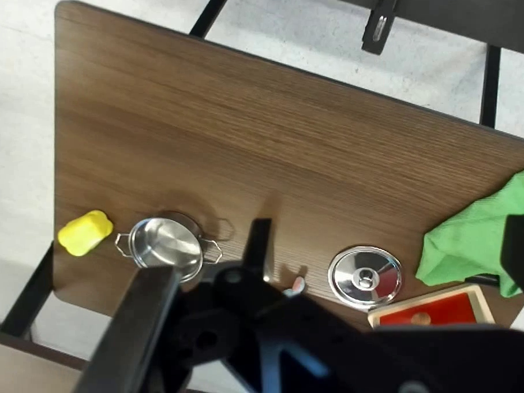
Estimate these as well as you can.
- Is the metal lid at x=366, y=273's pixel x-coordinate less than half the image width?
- No.
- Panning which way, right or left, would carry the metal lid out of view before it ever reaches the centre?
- Left.
